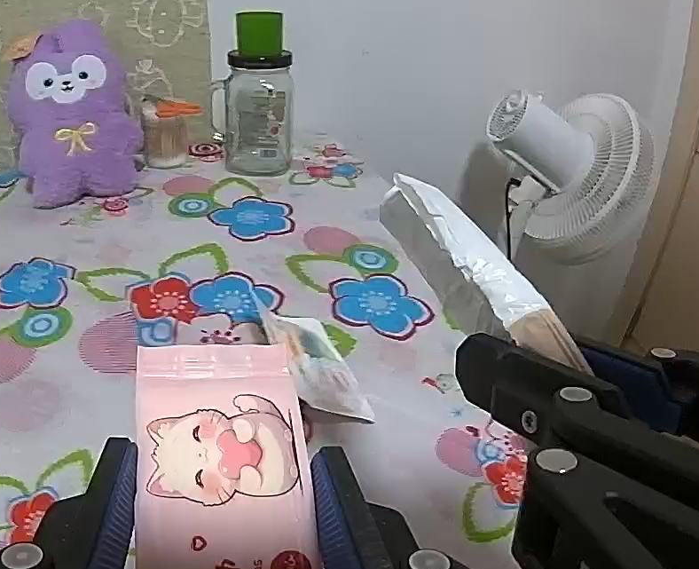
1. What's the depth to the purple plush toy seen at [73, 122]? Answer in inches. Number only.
19.8
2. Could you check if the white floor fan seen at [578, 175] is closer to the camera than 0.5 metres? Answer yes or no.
no
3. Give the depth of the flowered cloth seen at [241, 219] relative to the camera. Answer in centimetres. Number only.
52.5
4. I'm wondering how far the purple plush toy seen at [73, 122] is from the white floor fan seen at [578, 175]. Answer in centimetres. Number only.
69.9
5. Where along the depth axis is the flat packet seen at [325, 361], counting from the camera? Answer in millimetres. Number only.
357
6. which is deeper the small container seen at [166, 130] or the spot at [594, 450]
small container seen at [166, 130]
